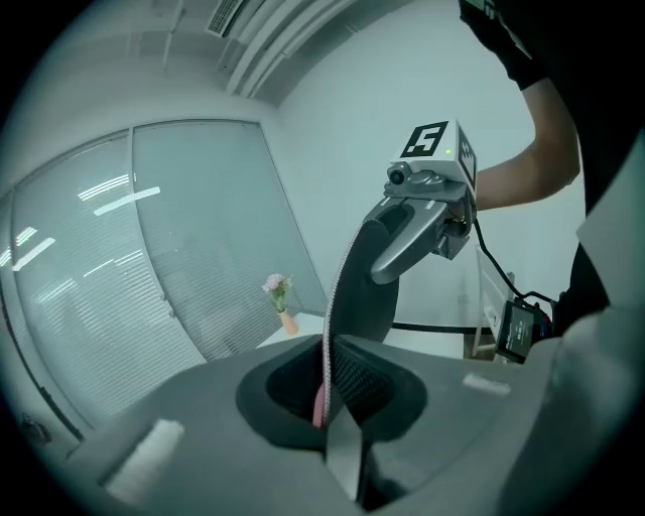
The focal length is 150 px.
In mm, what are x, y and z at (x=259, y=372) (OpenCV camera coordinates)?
(-27, 48, 52)

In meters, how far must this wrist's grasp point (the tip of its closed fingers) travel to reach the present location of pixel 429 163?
0.176

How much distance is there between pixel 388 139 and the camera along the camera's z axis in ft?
2.586

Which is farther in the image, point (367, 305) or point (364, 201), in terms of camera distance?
point (364, 201)

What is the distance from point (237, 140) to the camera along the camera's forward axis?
102.6 centimetres

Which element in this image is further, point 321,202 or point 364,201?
point 321,202

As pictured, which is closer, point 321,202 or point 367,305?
point 367,305

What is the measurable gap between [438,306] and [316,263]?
1.049m

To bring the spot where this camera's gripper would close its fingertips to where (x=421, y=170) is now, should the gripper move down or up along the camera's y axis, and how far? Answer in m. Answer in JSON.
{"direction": "up", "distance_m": 0.149}

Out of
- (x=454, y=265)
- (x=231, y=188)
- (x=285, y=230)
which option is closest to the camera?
(x=454, y=265)

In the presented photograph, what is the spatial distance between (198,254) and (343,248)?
3.357 feet

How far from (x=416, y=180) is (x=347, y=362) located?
0.575 ft

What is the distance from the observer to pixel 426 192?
13.3 cm

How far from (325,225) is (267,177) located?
2.208ft

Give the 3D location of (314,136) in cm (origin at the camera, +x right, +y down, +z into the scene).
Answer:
(-6.9, -96.8, 102.0)

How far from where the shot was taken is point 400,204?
16.2 centimetres

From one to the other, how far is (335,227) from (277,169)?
0.815m

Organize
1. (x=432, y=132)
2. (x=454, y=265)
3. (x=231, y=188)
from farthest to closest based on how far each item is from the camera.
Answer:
(x=231, y=188)
(x=454, y=265)
(x=432, y=132)

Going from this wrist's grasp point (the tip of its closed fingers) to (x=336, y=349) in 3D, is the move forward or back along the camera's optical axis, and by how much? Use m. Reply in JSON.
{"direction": "back", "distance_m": 0.019}

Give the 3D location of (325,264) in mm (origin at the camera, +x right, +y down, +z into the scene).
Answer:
(12, 60, 1331)

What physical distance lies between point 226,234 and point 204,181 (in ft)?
1.396

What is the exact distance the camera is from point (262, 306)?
104.2 cm

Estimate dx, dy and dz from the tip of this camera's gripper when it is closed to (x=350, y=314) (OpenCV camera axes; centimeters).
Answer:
(1.6, -0.3, 1.9)

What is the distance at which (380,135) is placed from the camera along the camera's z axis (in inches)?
31.56

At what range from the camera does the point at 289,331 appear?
70.1cm

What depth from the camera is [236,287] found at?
3.084 ft

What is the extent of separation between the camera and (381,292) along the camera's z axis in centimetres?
15.2
